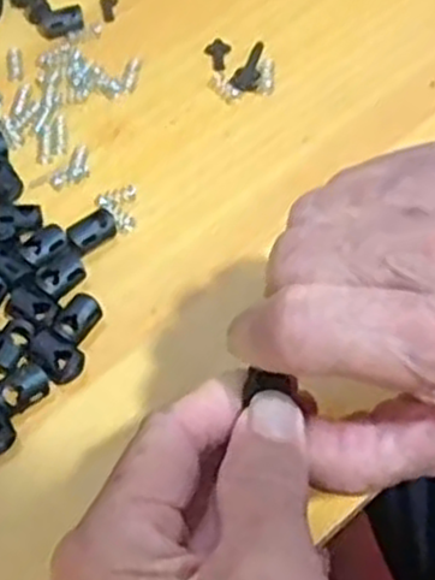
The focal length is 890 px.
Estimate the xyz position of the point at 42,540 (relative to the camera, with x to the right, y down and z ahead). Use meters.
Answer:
(-0.060, 0.086, 0.305)

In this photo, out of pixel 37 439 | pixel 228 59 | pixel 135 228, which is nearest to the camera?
pixel 37 439

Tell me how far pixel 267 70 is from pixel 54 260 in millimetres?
136

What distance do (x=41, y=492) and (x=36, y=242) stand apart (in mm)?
100

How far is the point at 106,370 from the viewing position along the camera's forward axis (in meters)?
0.333

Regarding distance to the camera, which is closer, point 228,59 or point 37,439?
point 37,439

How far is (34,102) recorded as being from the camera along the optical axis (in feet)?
1.295

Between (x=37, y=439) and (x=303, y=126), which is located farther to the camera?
(x=303, y=126)

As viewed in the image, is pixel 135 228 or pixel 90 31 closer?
pixel 135 228

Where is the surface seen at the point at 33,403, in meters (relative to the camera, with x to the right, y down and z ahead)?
(-0.069, 0.042, 0.326)

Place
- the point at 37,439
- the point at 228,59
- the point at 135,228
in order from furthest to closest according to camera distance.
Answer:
the point at 228,59, the point at 135,228, the point at 37,439

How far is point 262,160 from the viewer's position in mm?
383

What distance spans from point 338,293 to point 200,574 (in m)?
0.076

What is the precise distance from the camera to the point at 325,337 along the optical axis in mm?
214

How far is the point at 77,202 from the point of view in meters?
0.366

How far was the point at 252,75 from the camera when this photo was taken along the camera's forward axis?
1.319 ft

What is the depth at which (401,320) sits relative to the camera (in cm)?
21.3

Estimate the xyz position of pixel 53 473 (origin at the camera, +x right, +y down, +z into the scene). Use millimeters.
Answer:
(-59, 65, 314)

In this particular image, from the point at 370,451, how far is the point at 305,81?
20.5cm

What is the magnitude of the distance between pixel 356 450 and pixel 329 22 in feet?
0.788

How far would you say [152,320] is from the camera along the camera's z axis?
34.2 centimetres

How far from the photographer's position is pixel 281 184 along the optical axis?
37.7cm

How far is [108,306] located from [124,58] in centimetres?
12.9
